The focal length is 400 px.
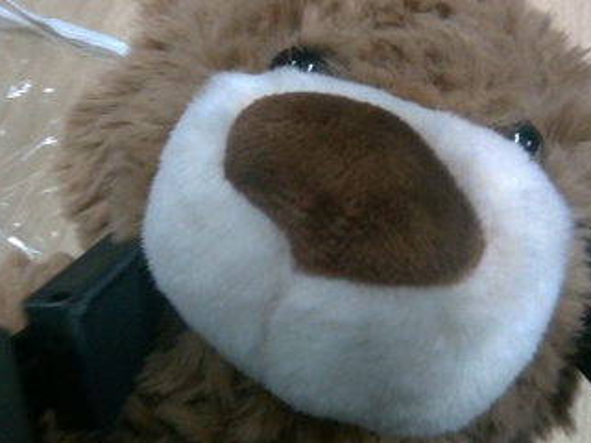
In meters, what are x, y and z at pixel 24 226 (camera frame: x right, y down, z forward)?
(-0.114, 0.002, 0.175)

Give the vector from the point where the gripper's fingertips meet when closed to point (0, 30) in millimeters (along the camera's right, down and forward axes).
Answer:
(-165, -105, 98)

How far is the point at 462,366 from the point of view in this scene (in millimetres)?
55

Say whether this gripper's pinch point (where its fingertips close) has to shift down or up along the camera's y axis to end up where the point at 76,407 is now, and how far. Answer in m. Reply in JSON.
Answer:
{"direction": "down", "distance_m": 0.022}

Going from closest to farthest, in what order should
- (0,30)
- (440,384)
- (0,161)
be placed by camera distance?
(440,384) → (0,161) → (0,30)

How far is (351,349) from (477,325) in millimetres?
18

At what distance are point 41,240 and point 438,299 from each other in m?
0.171

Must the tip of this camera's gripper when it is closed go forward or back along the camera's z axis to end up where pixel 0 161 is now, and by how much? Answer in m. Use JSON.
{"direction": "forward", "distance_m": 0.073}

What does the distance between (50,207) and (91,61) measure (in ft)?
0.248

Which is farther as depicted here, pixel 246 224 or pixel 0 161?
pixel 0 161

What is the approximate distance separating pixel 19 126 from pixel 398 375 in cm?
20.7

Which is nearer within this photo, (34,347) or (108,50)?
(34,347)

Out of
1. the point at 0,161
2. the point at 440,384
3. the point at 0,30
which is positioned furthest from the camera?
the point at 0,30

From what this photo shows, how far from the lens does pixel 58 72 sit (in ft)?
0.653

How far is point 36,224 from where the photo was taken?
174 millimetres

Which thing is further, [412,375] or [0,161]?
[0,161]

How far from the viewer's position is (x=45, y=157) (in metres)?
0.184

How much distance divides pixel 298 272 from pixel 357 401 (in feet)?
0.067

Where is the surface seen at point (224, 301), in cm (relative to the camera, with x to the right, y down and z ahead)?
(-1.1, 1.2, 6.1)

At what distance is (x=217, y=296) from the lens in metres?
0.061

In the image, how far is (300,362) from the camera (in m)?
0.057

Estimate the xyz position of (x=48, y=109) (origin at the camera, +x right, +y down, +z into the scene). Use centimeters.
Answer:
(-11.5, -5.2, 19.3)

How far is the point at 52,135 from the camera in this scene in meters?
0.188

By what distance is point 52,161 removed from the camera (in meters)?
0.180

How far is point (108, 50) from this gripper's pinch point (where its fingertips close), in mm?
165

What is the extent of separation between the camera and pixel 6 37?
209 millimetres
